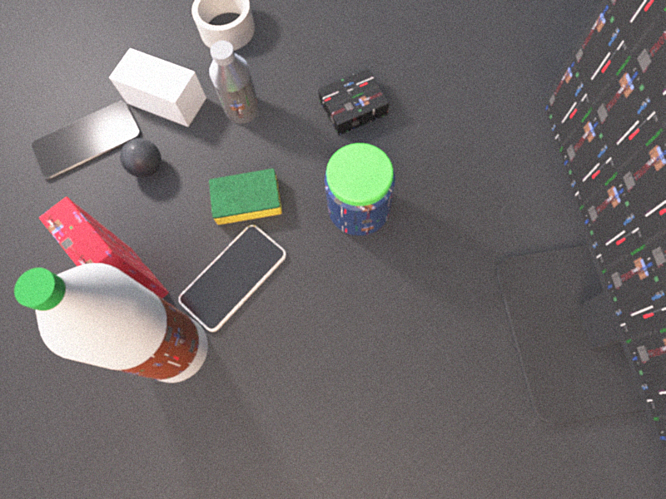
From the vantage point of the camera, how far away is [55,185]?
75.7 centimetres

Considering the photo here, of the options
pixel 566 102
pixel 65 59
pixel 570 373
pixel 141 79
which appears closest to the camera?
pixel 566 102

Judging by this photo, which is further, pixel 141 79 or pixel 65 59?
pixel 65 59

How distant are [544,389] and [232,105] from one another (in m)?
0.575

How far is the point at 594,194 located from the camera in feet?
1.811

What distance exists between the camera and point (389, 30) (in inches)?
32.68

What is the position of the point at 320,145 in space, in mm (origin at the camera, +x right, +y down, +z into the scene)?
(-18, -159, 762)

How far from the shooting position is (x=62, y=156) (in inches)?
30.08

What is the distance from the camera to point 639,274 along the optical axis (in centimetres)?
49.4

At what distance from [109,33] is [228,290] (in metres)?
0.516

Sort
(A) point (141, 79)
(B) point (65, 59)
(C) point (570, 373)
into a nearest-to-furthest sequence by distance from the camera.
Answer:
(C) point (570, 373)
(A) point (141, 79)
(B) point (65, 59)

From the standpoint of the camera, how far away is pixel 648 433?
0.608 metres

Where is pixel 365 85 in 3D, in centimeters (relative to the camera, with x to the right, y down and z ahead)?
(5.0, -25.0, 75.9)

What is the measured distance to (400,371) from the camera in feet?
2.115

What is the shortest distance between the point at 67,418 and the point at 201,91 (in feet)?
1.649

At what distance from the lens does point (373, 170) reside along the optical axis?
619 mm

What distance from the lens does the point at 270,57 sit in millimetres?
821

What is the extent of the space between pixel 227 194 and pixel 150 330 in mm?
279

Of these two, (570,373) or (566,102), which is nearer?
(566,102)

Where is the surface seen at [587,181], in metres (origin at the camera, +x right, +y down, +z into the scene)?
(0.287, -0.076, 0.563)

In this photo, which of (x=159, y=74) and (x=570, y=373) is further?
(x=159, y=74)

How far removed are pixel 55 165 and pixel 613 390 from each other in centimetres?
83.8

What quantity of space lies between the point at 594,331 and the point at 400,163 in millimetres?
344
